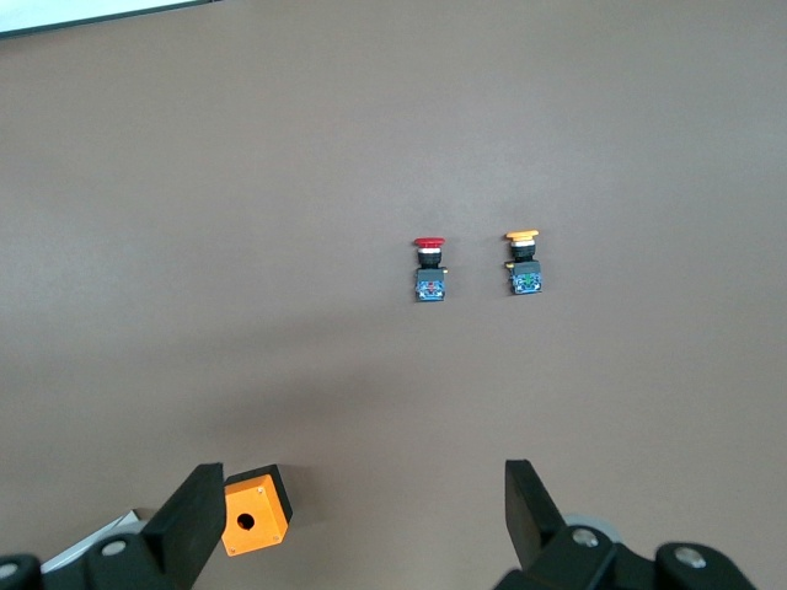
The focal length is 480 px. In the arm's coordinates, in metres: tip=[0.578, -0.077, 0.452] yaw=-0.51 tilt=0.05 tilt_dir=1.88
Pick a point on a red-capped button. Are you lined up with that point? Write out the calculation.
Red-capped button: pixel (428, 268)
Spot straight below the gripper: (399, 315)
Error right in the image ≈ 0.037 m
Error up in the image ≈ 0.061 m
Image right, in the arm's axes = (cos(yaw), sin(yaw)) = (cos(-0.51), sin(-0.51)) = (0.873, -0.488)
Image up, in the arm's axes = (-sin(yaw), cos(yaw)) = (0.488, 0.873)
Move = error right × image right + error up × image up = 0.037 × (0.873, -0.488) + 0.061 × (0.488, 0.873) = (0.062, 0.035) m
Target = tip + move = (0.578, -0.077) + (0.062, 0.035) = (0.640, -0.042) m
Distance to move = √(0.062² + 0.035²) = 0.071 m
Lined up (within 0.02 m)? 0.071 ≥ 0.02, so no
